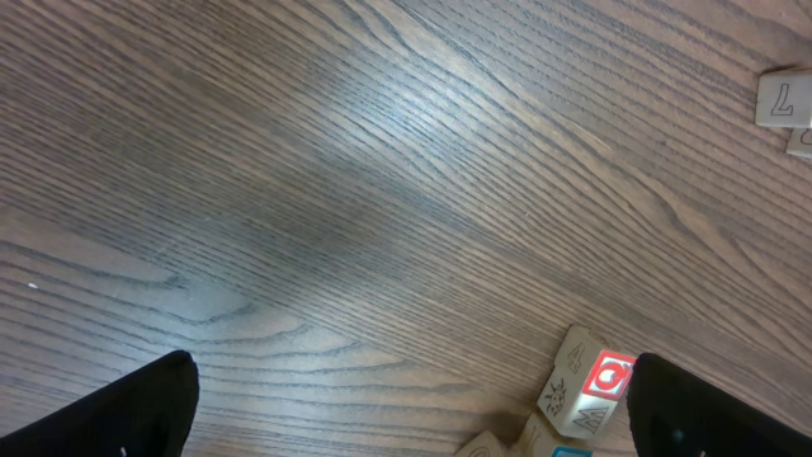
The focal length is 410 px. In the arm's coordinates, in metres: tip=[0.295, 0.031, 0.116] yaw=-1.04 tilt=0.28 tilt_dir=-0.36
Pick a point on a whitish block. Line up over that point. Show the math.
Whitish block: at (784, 86)
Spot straight below the gripper: (352, 228)
Offset right in the picture ≈ 0.241 m
Offset up in the picture ≈ 0.074 m
Picture right, in the arm's axes = (cos(yaw), sin(yaw)) = (cos(-1.04), sin(-1.04)) = (0.506, -0.862)
Picture up, in the arm's axes = (-sin(yaw), cos(yaw)) = (0.862, 0.506)
Move = offset right × picture right + offset up × picture up = 0.241 × (0.506, -0.862) + 0.074 × (0.862, 0.506) = (0.186, -0.170) m
New position = tip + move = (0.295, 0.031) + (0.186, -0.170) = (0.481, -0.139) m
Length of the move = √(0.186² + (-0.170)²) = 0.252 m
Lined up before moving (within 0.02 m)? 0.252 ≥ 0.02, so no
